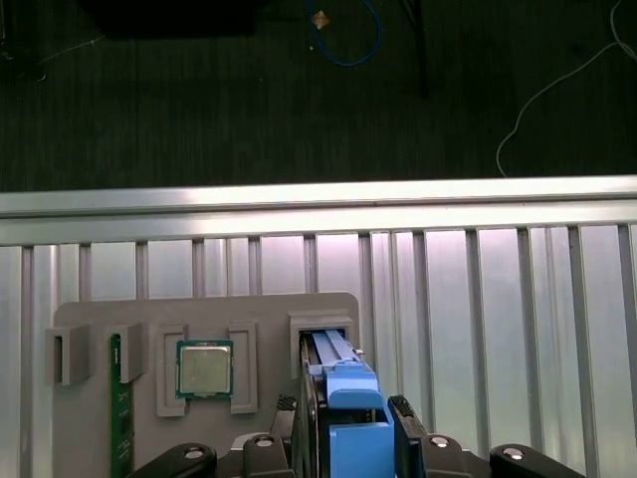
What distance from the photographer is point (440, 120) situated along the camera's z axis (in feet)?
3.738

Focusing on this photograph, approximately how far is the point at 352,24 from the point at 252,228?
1076 mm

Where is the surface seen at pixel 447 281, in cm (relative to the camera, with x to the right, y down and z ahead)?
(9.4, 2.8, 28.7)

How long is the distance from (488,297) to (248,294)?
174 mm

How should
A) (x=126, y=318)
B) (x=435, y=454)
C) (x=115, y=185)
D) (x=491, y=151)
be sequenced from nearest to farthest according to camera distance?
(x=435, y=454)
(x=126, y=318)
(x=115, y=185)
(x=491, y=151)

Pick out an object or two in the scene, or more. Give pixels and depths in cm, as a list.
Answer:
- processor chip (203,367): 25.4 cm
- disk (355,422): 12.7 cm
- memory stick (119,418): 24.4 cm

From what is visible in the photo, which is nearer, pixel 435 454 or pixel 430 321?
pixel 435 454

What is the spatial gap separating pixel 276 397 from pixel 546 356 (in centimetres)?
19.9

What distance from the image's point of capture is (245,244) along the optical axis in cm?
28.0

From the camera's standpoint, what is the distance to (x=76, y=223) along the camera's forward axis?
0.902 ft

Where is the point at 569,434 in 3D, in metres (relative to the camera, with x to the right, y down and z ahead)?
(0.183, 0.139, 0.284)

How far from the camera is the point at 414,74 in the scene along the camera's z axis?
1.144 m

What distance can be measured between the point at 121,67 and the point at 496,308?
1188 millimetres

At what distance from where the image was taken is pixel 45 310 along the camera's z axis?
270mm

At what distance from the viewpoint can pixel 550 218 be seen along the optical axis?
0.294m

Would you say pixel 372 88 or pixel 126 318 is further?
pixel 372 88

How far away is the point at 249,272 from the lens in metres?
0.280

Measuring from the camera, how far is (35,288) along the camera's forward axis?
0.887 ft
